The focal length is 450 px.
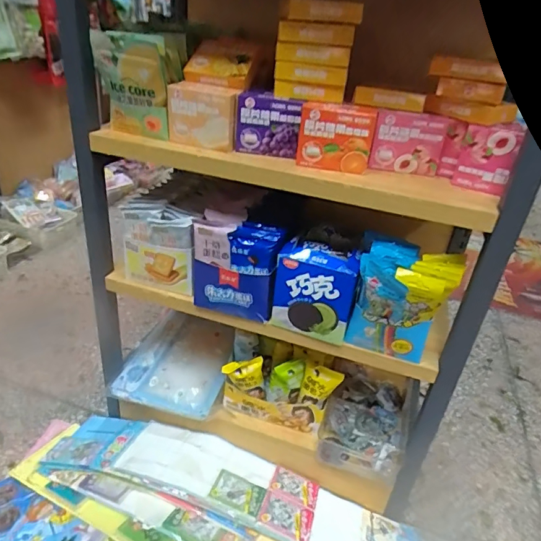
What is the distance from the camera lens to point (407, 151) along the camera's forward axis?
60.9 cm

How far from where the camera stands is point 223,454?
842 millimetres

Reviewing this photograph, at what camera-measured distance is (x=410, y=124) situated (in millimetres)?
591

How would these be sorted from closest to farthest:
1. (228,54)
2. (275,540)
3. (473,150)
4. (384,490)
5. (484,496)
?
(473,150), (228,54), (275,540), (384,490), (484,496)

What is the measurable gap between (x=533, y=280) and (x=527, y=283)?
46mm

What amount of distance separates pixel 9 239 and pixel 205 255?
114.1cm

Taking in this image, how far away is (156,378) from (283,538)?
14.76 inches

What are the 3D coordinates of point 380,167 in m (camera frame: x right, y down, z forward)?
(0.153, -0.144, 0.624)

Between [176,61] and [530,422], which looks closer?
[176,61]

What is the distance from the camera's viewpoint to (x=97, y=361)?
1.12 metres

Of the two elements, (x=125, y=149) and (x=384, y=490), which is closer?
(x=125, y=149)

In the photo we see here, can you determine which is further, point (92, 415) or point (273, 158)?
point (92, 415)

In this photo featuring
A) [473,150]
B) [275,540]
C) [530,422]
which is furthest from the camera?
[530,422]

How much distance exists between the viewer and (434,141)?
0.60 meters

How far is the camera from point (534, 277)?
5.522 ft

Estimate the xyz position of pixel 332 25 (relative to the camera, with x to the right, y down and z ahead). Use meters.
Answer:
(0.076, -0.300, 0.549)

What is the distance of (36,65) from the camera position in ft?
5.39

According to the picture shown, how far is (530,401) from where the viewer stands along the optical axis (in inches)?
44.43

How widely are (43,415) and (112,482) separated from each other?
0.919ft

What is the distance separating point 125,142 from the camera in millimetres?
654

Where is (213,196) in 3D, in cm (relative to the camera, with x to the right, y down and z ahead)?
(-9.7, -12.6, 76.0)

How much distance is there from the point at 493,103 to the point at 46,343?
1124 millimetres

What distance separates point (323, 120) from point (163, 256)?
328 millimetres
